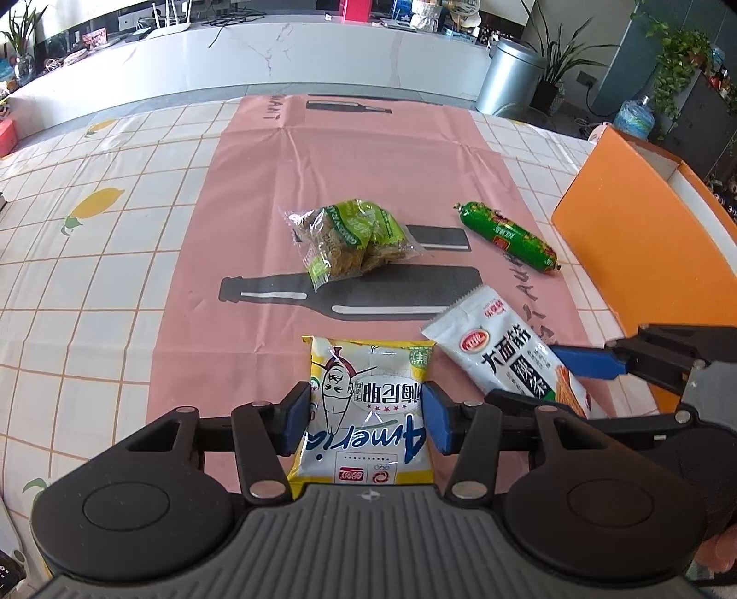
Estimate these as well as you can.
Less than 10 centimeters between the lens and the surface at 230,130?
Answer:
No
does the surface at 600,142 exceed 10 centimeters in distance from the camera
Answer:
Yes
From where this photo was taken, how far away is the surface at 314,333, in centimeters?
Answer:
Approx. 18.9 centimeters
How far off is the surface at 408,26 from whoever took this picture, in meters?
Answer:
Approx. 1.164 meters
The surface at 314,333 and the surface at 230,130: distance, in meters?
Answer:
Approx. 0.242 meters
